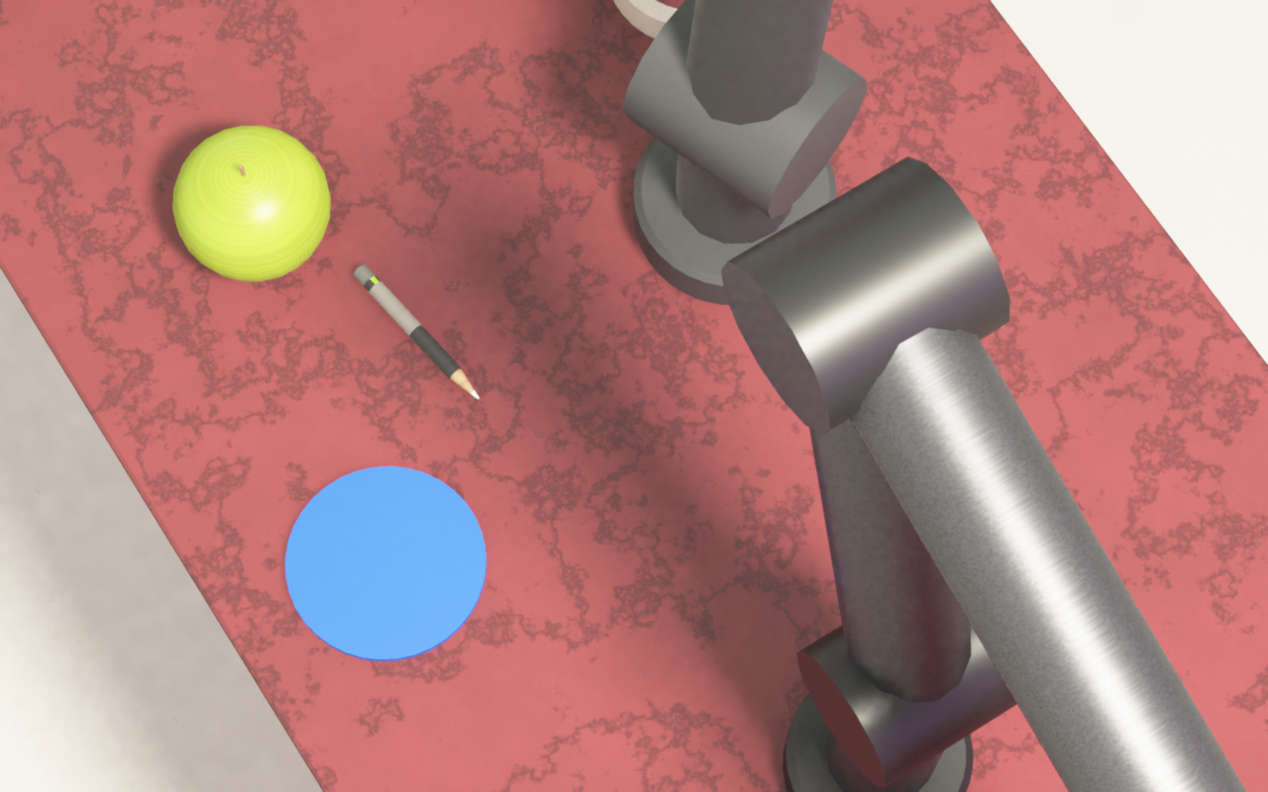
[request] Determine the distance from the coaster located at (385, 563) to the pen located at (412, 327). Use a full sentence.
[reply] Measured point to point, the coaster located at (385, 563) and the pen located at (412, 327) are 0.13 m apart.
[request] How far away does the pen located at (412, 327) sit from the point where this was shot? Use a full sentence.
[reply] The pen located at (412, 327) has a depth from the camera of 1.52 m.
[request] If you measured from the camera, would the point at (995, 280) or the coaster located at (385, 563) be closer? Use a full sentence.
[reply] The nearer to the camera, of the point at (995, 280) and the coaster located at (385, 563), is the point at (995, 280).
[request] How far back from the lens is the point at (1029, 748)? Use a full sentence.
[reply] The point at (1029, 748) lies at roughly 1.46 m from the camera.
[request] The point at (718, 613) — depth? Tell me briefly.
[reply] The point at (718, 613) sits 1.48 m from the camera.
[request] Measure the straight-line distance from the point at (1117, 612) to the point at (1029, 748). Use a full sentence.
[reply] The distance from the point at (1117, 612) to the point at (1029, 748) is 0.47 m.
